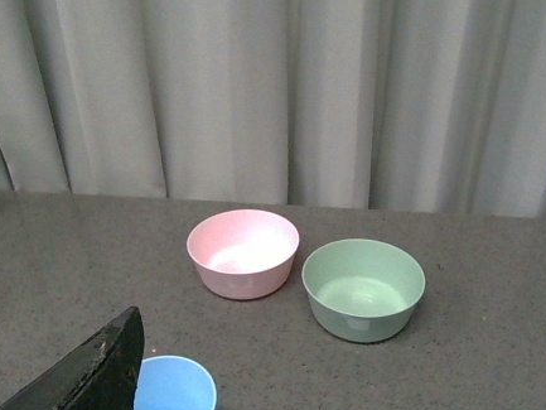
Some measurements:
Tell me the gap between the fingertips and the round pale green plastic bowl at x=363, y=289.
440 mm

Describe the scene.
A few round, pastel-colored bowls sit on a speckled gray-brown surface. Pale gray curtains hang behind it, and a dark object pokes in at the lower left.

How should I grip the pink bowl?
Pinch its wall at the rim, with one finger inside and one outside, and lift gently.

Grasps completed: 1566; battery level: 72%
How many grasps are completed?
1566 grasps have been completed.

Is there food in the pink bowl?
No, it looks empty.

